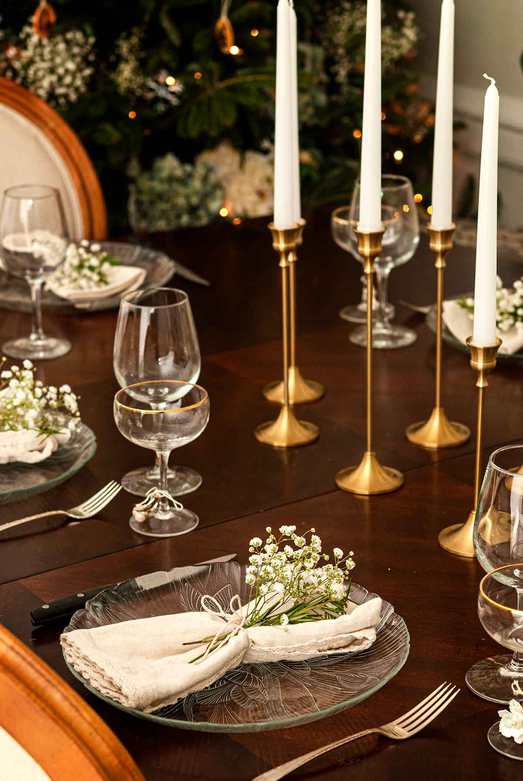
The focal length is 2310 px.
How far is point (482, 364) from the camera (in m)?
2.00
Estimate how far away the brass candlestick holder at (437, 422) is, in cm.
225.2
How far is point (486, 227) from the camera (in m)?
1.94
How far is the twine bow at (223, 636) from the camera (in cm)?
191.1
